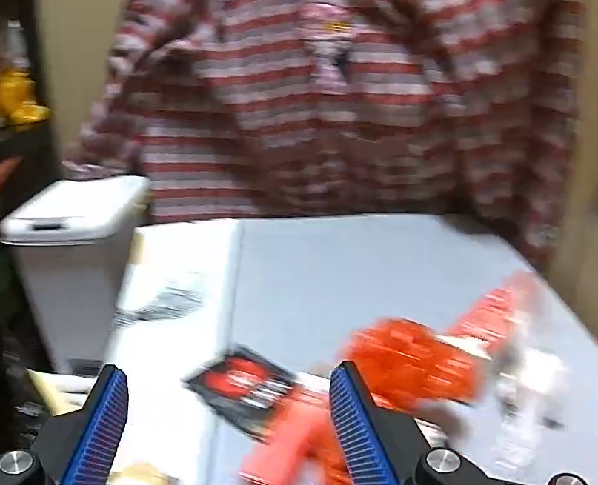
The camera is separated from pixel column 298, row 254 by 57.5 cm.
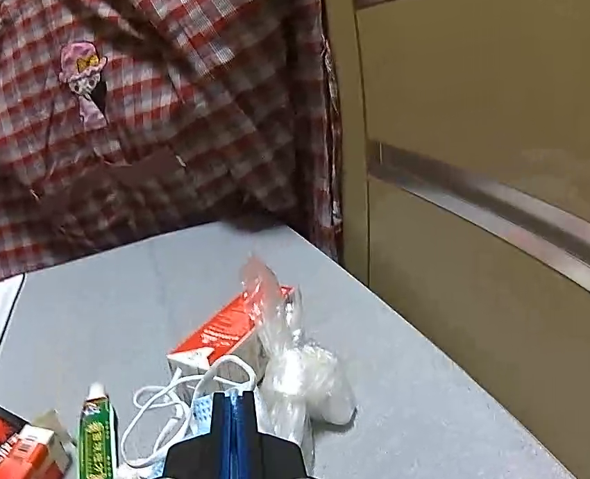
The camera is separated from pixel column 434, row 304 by 36.4 cm.
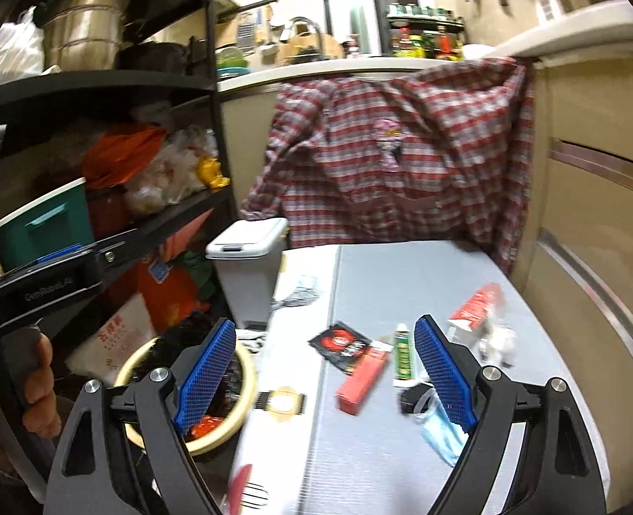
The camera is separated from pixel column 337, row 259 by 63.1 cm.
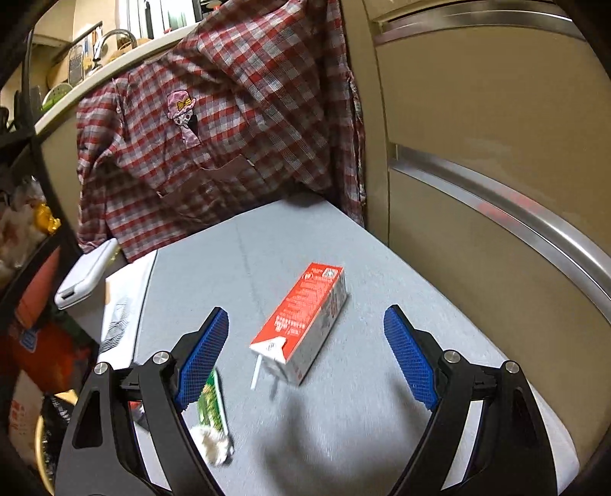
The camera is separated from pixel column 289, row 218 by 44.4 cm.
